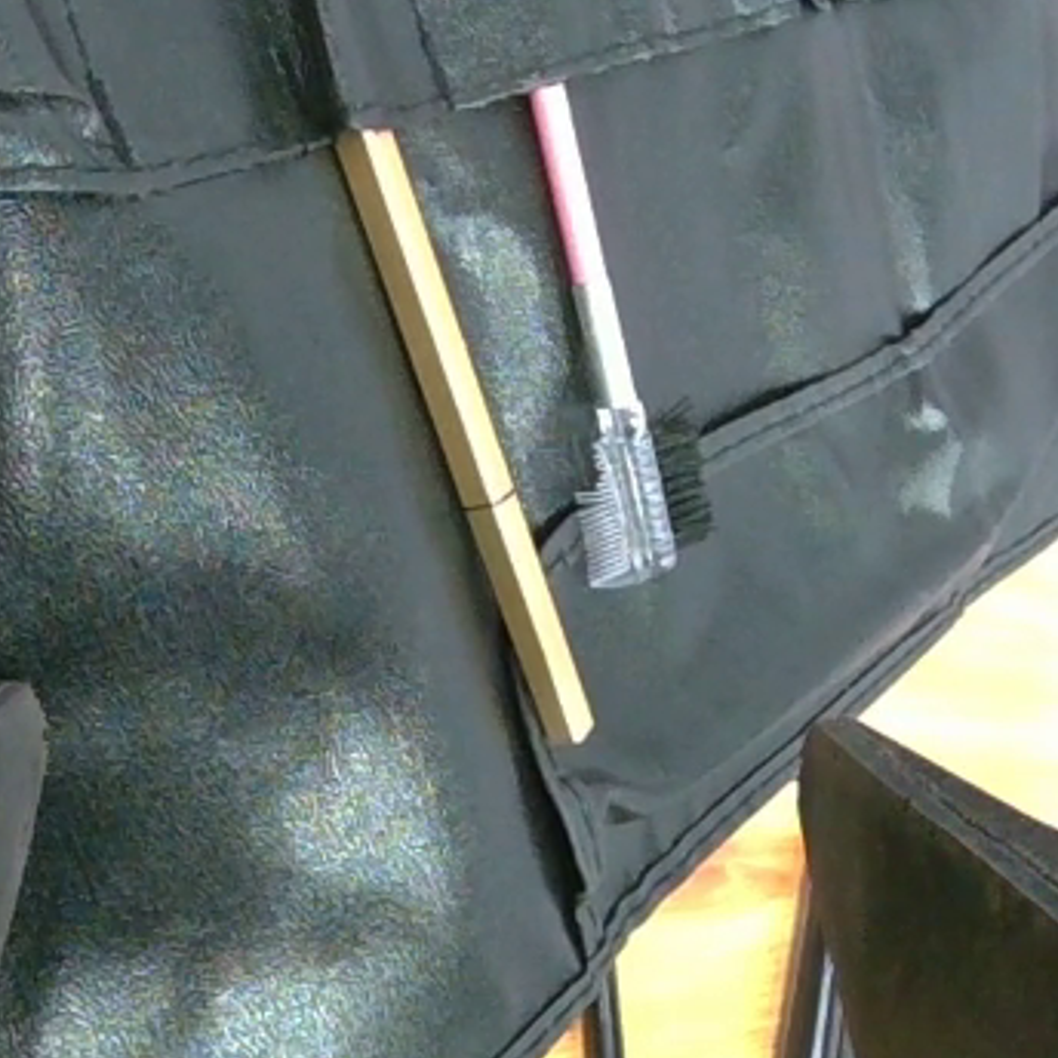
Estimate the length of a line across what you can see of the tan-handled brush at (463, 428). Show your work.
Real size ≈ 9.4 cm
Opposite edges: (362, 131), (571, 742)
Size in the image = √((571 - 362)² + (742 - 131)²) = 646 px
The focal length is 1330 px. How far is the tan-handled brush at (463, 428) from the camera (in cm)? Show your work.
Depth = focal length · real size / size in the image = 1330 · 9.4 / 646 = 19.4 cm
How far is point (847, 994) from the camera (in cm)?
13.2
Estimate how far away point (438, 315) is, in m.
0.188
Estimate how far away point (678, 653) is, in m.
0.231
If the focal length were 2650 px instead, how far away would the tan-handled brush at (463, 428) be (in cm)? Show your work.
Depth = focal length · real size / size in the image = 2650 · 9.4 / 646 = 38.6 cm
